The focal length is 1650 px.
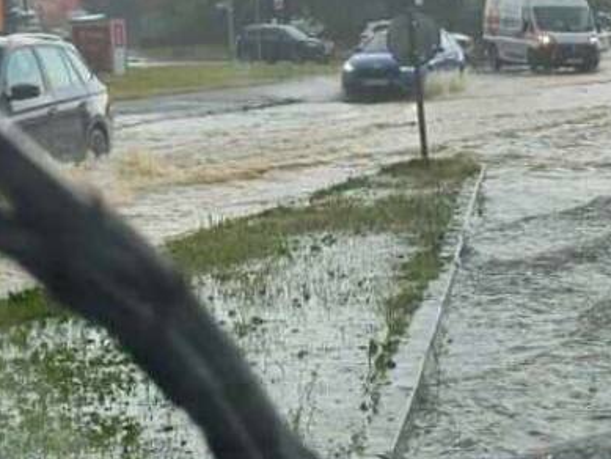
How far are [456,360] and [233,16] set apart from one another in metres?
36.6

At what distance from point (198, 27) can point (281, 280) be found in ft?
116

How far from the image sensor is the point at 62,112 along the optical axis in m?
10.7

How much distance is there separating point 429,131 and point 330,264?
13264 mm

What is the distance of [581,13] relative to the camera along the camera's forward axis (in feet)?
135

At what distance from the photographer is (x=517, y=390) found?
22.5 feet

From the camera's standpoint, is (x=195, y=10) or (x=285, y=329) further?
(x=195, y=10)

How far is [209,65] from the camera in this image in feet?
148

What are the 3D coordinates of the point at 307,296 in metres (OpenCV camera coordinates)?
(0.01, 0.35, 8.78)

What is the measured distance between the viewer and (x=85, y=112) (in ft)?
43.0

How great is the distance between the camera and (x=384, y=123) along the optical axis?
25568 millimetres

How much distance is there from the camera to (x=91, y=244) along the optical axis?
1.92 m

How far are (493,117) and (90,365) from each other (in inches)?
818

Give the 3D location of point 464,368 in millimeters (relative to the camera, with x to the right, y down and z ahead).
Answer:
(710, 622, 7350)

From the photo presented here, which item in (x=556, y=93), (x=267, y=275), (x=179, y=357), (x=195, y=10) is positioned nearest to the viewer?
(x=179, y=357)

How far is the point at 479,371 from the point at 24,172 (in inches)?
218

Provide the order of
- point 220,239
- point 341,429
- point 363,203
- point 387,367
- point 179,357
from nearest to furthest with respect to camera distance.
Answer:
point 179,357 < point 341,429 < point 387,367 < point 220,239 < point 363,203

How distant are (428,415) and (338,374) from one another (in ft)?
1.67

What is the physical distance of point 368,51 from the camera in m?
32.5

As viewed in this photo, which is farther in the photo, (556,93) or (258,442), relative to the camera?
(556,93)

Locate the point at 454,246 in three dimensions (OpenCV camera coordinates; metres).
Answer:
(1.00, 0.11, 11.01)

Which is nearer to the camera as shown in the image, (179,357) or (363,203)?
(179,357)

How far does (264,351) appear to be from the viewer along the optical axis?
7.09m
